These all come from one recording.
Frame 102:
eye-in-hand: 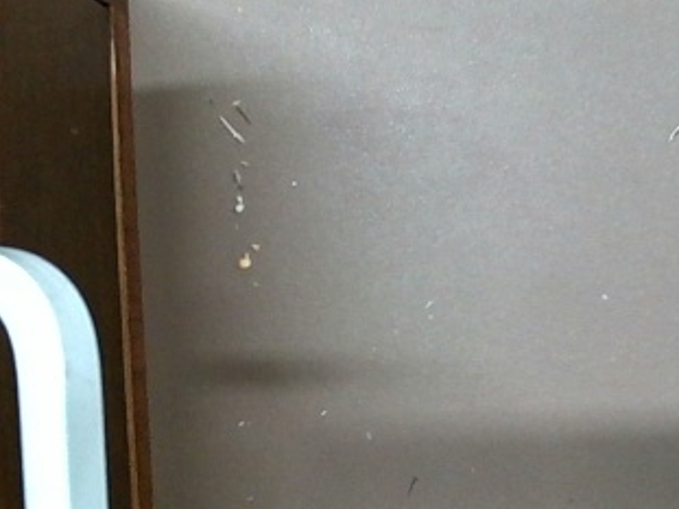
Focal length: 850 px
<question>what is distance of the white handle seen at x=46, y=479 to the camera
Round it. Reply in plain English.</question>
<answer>Somewhere near 12 centimeters.</answer>
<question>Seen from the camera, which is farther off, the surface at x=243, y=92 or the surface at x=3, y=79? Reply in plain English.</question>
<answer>The surface at x=243, y=92.</answer>
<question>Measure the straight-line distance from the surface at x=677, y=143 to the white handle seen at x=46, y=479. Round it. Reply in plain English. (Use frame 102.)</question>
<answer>approx 21 centimeters</answer>
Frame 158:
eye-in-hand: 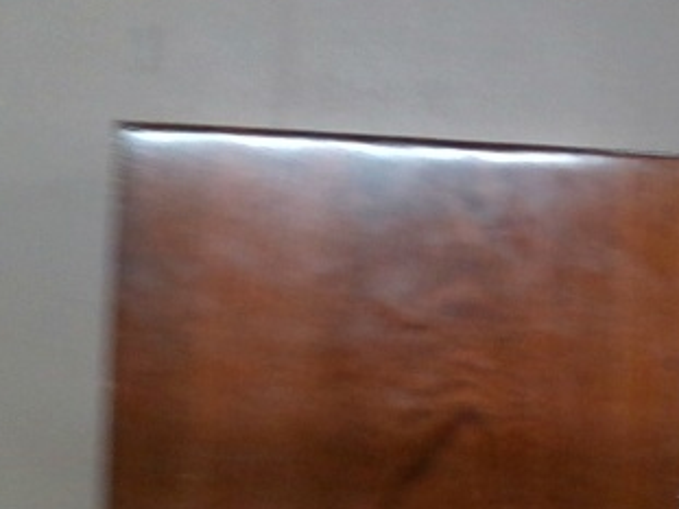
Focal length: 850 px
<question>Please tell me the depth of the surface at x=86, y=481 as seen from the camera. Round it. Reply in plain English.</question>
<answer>I'd say 59 centimeters.</answer>
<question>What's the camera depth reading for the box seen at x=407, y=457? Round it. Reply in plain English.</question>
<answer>The box seen at x=407, y=457 sits about 36 centimeters away.</answer>
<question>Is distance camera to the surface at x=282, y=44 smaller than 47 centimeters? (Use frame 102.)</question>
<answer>yes</answer>
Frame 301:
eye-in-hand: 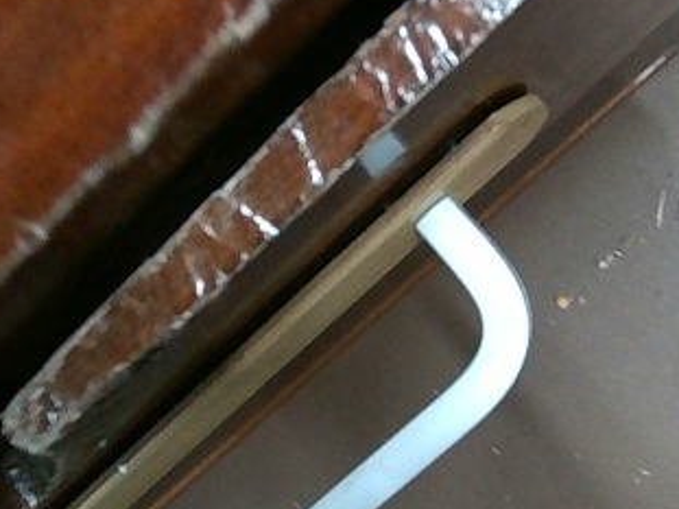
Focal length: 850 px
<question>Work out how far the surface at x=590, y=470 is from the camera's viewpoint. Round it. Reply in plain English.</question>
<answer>27 centimeters from the camera.</answer>
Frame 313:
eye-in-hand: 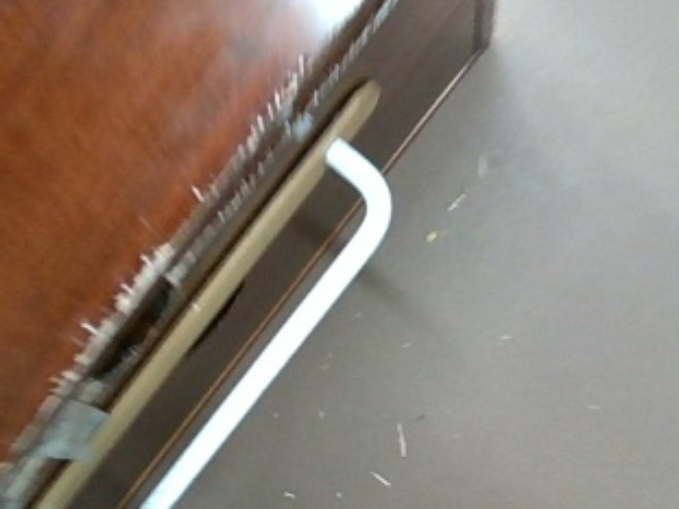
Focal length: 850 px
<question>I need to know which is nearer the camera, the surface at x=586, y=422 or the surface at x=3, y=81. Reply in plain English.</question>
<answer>Closer: the surface at x=3, y=81</answer>
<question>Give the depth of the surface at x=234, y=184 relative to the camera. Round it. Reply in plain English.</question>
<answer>Somewhere near 22 centimeters.</answer>
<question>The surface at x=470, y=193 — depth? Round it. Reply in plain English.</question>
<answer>Roughly 42 centimeters from the viewpoint.</answer>
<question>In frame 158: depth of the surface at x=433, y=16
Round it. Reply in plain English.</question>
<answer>That's 56 centimeters.</answer>
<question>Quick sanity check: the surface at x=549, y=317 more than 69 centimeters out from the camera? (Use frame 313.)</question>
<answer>no</answer>
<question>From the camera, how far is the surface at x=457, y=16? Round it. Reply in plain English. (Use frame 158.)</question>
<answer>Roughly 56 centimeters.</answer>
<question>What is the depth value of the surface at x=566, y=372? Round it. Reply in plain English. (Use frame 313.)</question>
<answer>Roughly 41 centimeters.</answer>
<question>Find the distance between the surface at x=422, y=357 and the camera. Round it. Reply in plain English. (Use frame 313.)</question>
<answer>I'd estimate 42 centimeters.</answer>
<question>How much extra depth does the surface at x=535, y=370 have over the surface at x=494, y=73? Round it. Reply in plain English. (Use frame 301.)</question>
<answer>Close to 17 centimeters.</answer>
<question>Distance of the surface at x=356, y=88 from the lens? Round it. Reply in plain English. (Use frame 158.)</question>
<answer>The depth is 57 centimeters.</answer>
